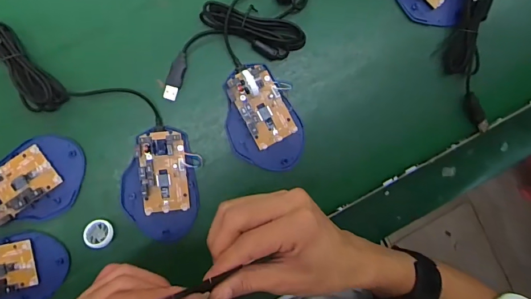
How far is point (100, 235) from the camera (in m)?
0.364
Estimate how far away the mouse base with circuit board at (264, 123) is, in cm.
37.6
